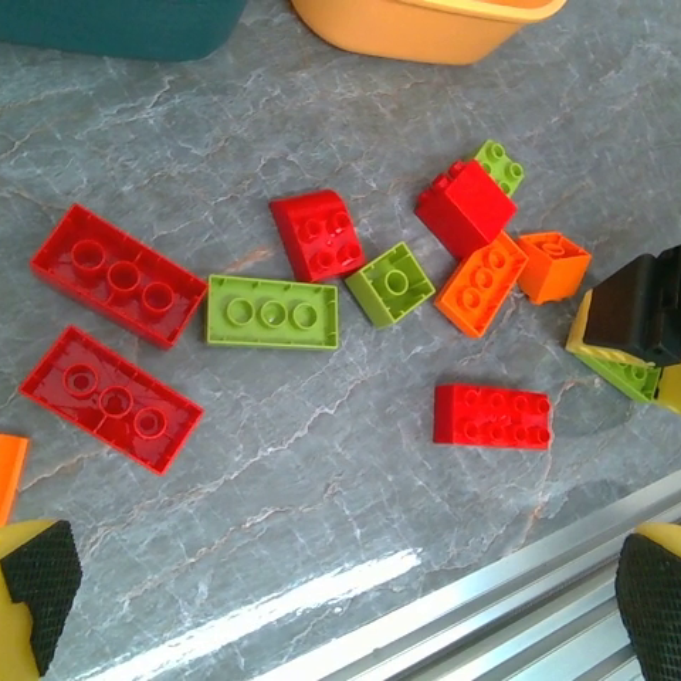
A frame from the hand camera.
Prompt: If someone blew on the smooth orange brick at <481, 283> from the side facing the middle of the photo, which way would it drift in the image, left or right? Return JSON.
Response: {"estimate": "right"}

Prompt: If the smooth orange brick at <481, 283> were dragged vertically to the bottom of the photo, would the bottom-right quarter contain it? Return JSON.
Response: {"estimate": "yes"}

